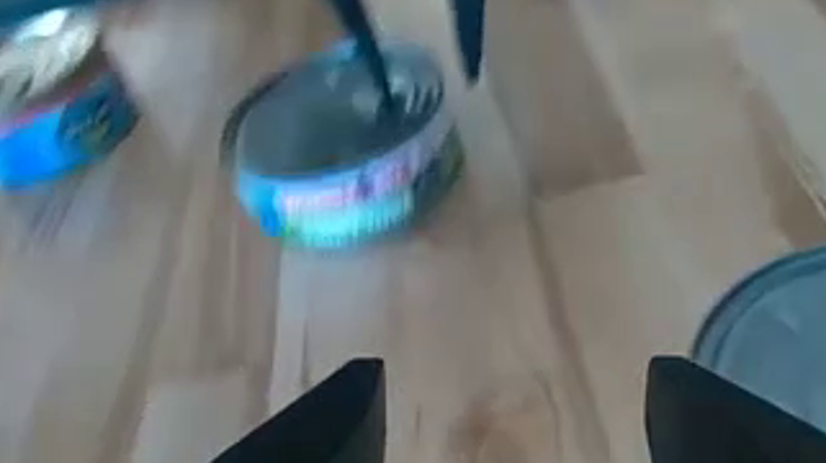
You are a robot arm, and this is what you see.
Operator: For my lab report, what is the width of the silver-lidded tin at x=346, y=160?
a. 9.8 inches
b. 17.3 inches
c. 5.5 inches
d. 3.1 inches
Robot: d.
